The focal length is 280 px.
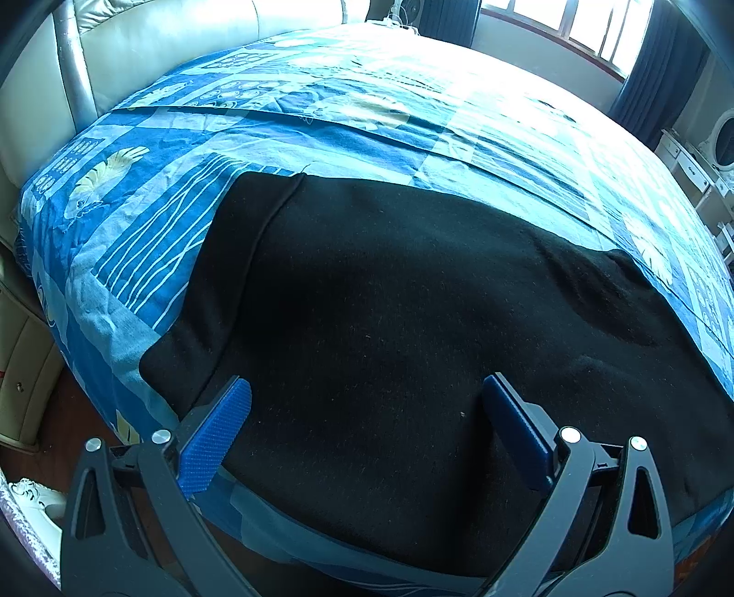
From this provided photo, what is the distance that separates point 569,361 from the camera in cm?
11.4

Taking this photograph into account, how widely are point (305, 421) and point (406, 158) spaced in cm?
22.7

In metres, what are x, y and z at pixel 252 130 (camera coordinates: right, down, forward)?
(-0.124, -0.179, 0.250)

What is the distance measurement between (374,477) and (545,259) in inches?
5.80

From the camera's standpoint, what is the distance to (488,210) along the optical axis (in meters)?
0.16

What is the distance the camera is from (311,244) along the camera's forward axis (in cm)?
12.8

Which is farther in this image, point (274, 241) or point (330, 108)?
point (330, 108)

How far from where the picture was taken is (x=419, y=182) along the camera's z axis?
212mm

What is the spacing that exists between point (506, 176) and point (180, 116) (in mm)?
432

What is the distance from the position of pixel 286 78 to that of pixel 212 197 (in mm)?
335

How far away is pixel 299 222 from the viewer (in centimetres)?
13.6

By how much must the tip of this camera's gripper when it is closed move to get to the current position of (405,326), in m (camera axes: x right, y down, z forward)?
(0.016, -0.023, -0.018)

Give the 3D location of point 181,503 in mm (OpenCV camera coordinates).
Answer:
(-39, 44, 38)

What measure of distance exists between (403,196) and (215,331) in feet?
0.40

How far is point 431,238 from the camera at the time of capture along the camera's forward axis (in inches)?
5.36

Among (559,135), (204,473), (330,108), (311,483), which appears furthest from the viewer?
(559,135)

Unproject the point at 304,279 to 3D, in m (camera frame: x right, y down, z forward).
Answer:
(-0.027, -0.007, 0.120)

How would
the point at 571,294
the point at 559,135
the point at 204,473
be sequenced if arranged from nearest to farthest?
the point at 204,473, the point at 571,294, the point at 559,135

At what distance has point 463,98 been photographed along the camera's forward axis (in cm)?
36.9

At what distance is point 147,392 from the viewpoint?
0.11 m

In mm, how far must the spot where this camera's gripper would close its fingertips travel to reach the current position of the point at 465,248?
77

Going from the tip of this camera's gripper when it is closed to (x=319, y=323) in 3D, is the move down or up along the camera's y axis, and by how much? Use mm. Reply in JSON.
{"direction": "up", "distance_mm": 24}

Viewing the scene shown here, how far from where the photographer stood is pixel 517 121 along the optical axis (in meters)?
0.35

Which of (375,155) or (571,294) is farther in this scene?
(375,155)

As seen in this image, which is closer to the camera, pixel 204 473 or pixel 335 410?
pixel 204 473

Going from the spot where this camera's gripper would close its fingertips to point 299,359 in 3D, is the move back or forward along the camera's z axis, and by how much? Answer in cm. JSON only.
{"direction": "back", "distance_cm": 2.3}

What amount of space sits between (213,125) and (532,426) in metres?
0.39
